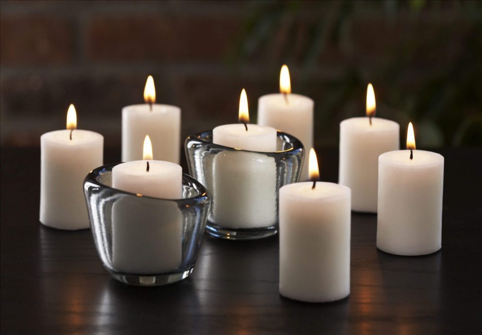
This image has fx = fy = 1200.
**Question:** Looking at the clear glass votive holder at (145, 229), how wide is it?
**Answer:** About 70 mm

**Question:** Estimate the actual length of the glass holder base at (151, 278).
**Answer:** About 44 mm

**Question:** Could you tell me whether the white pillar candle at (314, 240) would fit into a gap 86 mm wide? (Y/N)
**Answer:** Y

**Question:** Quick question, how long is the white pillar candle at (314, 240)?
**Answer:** About 82 mm

